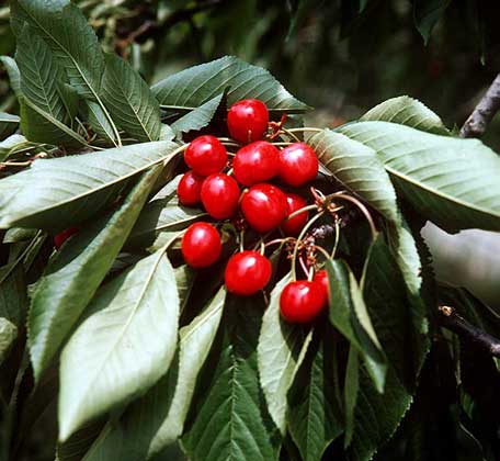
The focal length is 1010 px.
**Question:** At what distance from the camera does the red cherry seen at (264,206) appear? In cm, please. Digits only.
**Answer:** 46.5

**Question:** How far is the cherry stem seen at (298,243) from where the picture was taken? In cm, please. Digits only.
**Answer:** 47.3

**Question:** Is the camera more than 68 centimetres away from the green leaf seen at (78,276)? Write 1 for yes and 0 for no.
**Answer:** 0

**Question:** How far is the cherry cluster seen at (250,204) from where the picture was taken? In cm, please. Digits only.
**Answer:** 46.9

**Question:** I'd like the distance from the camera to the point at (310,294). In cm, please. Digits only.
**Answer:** 45.4

